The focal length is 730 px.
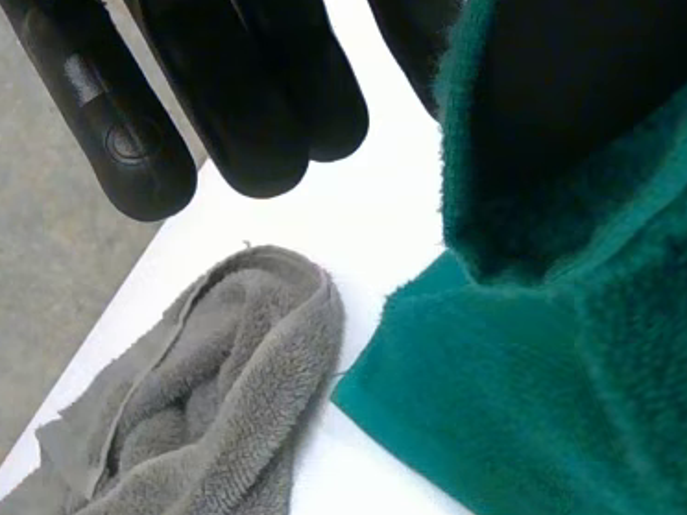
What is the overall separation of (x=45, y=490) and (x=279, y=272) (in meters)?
0.214

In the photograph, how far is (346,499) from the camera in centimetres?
28.5

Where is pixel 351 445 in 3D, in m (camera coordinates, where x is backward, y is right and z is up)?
(-0.297, 0.003, -0.075)

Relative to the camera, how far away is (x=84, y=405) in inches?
17.45

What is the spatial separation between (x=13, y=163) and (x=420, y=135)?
357mm

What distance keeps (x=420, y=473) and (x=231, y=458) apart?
0.081 meters

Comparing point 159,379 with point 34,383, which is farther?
point 34,383

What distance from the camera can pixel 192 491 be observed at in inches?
11.78

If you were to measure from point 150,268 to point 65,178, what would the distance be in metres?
0.102

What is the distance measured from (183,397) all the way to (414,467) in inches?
6.52

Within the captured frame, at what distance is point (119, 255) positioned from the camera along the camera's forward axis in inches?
24.65

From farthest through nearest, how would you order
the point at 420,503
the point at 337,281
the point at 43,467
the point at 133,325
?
the point at 133,325 → the point at 43,467 → the point at 337,281 → the point at 420,503

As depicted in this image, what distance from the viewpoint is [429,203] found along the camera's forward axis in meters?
0.341

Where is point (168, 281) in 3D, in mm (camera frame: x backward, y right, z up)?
(-553, -132, -17)

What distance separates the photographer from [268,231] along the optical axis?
45.9 centimetres

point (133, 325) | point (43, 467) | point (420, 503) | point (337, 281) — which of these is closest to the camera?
point (420, 503)

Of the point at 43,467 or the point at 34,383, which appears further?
the point at 34,383

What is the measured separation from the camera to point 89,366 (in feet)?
1.930

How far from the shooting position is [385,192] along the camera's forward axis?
0.374 m

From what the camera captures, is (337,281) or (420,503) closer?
(420,503)

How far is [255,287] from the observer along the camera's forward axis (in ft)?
1.182

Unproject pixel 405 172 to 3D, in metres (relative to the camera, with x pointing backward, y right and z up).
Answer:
(-0.370, 0.032, 0.044)

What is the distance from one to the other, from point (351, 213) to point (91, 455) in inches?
7.47
